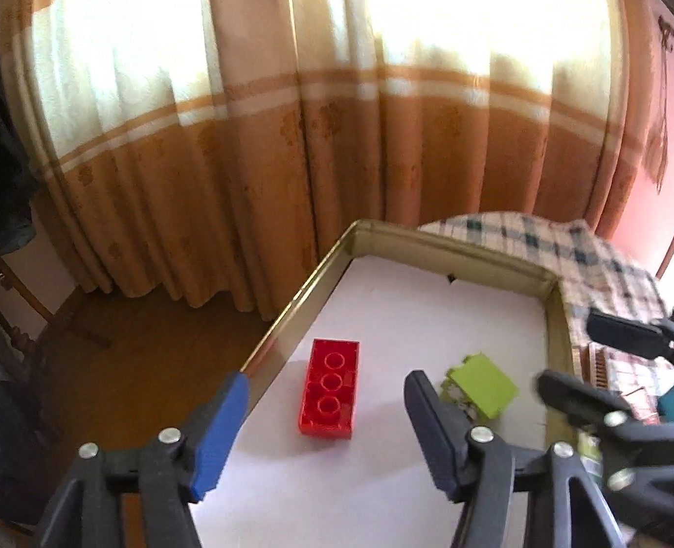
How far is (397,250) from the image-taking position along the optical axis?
0.910ft

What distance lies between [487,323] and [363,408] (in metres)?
0.13

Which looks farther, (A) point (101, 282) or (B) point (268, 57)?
(A) point (101, 282)

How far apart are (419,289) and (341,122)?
18.76 inches

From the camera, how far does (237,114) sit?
0.49 metres

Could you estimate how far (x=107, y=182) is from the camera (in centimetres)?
77.0

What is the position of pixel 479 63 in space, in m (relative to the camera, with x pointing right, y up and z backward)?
(0.272, 0.405, -0.417)

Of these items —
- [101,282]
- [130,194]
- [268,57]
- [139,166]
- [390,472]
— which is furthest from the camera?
[101,282]

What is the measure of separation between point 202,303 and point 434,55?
1.07 metres

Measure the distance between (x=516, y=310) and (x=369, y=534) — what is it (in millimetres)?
214

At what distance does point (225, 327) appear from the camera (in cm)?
100.5

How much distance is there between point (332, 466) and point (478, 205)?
637 millimetres

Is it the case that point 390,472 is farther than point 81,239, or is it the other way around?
point 81,239

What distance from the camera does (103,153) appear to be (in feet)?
2.30

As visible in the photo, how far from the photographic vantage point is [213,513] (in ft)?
0.39

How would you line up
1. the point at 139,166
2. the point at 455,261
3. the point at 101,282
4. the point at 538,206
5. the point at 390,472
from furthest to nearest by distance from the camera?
the point at 101,282, the point at 139,166, the point at 538,206, the point at 455,261, the point at 390,472

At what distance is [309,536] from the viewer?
11.5 cm

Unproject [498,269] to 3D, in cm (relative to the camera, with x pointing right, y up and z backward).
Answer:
(14.5, 0.7, -24.1)

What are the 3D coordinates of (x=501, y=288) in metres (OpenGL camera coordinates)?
(0.154, -0.011, -0.250)

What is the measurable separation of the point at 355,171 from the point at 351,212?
110 mm

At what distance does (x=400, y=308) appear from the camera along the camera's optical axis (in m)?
0.24

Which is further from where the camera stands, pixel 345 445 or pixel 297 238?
pixel 297 238

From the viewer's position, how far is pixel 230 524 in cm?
11.4
